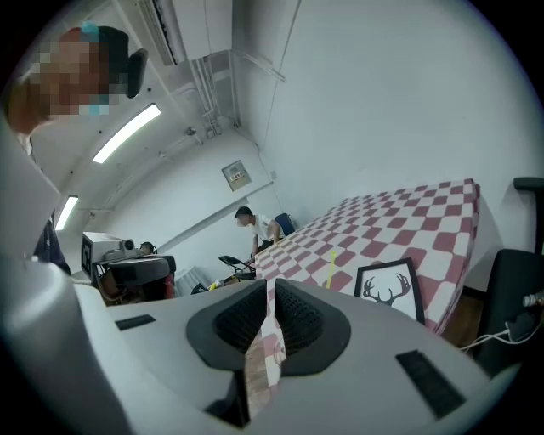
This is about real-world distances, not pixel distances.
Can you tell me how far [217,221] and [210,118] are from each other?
2.11 metres

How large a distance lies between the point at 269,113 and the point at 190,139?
192.8 centimetres

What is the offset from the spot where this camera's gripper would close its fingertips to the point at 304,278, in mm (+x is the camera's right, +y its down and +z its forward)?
(131, 181, 343)

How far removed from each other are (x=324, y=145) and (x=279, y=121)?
30.01 inches

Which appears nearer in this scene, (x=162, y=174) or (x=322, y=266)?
(x=322, y=266)

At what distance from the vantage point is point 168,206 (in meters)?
2.41

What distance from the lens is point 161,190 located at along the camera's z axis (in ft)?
7.73

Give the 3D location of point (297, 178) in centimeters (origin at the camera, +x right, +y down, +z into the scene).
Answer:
(38.6, -55.4, 183.7)

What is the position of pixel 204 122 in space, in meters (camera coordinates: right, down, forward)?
(-1.366, -1.900, 2.091)

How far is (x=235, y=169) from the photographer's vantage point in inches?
103.92

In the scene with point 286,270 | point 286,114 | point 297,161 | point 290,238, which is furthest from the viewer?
point 297,161

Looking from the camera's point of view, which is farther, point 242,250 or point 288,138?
point 242,250

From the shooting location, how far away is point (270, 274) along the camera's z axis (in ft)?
1.99

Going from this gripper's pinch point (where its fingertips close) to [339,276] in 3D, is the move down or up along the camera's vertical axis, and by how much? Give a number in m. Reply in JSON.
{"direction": "down", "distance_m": 0.139}

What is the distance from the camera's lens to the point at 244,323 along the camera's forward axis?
7.6 cm

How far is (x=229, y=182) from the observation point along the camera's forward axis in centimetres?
262.7

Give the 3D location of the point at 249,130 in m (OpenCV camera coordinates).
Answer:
(-0.485, -1.871, 2.472)

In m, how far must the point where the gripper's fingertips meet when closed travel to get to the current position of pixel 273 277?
0.52

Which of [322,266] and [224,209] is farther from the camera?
[224,209]

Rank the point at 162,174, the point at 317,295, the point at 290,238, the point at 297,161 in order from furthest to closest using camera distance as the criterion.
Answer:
the point at 162,174
the point at 297,161
the point at 290,238
the point at 317,295

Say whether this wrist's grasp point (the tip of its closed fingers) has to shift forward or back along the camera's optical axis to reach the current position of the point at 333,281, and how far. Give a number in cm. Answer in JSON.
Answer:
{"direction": "forward", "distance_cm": 24.5}

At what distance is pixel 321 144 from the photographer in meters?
1.05

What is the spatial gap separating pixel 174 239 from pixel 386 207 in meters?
3.47

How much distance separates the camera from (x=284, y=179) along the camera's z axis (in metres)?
2.32

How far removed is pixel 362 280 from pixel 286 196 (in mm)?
2476

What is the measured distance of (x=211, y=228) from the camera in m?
2.66

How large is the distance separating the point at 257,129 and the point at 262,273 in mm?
2398
